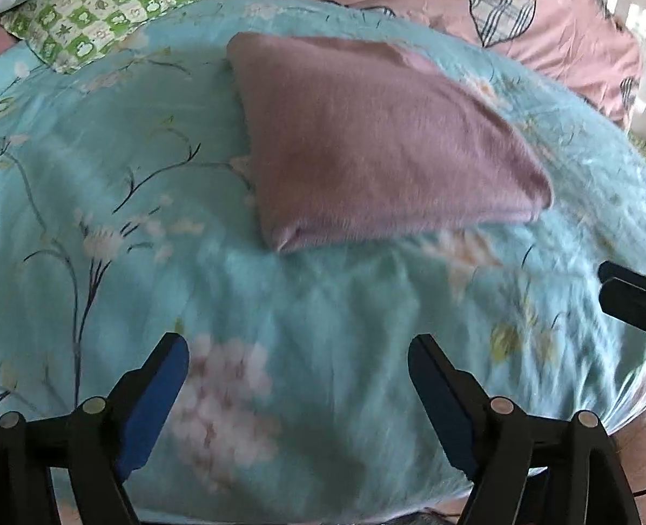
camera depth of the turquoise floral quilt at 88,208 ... 16.6cm
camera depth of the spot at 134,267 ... 15.4cm
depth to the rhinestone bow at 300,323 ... No rhinestone bow in view
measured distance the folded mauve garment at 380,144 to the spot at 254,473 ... 18.8cm
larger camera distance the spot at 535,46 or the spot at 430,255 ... The spot at 535,46
